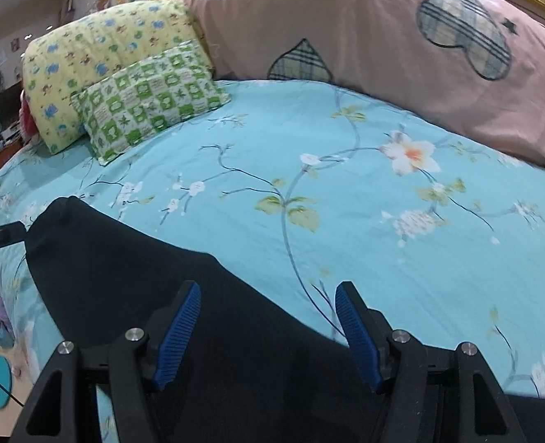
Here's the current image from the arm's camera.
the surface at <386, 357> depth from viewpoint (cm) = 6.7
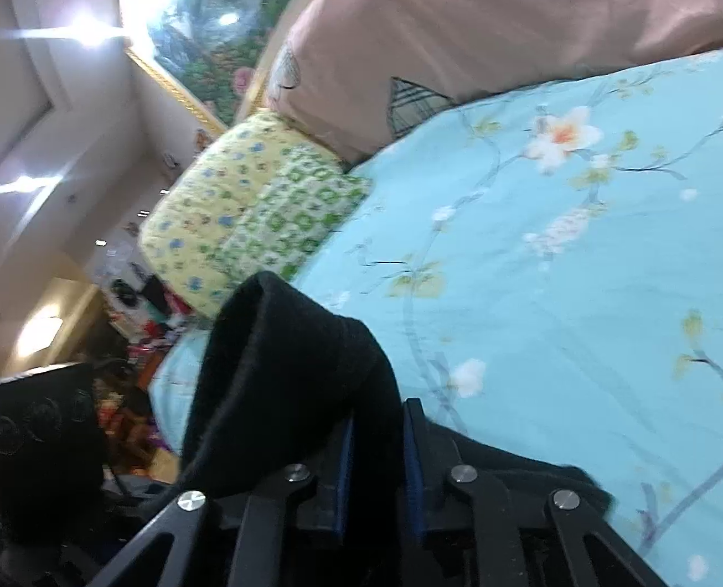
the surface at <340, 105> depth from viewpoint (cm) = 63.3
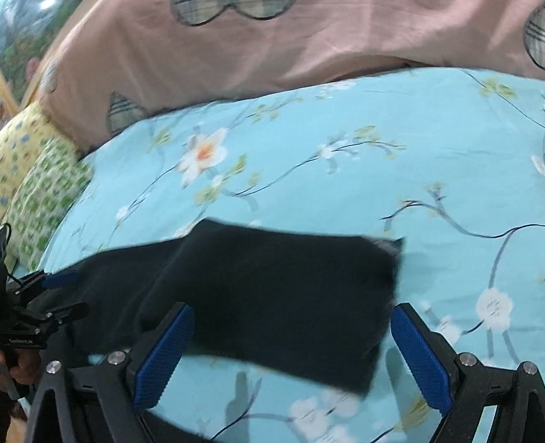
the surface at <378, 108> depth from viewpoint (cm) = 27.6
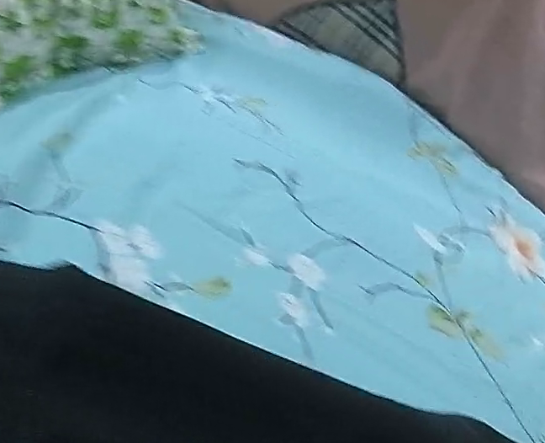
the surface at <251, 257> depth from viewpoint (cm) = 33.0
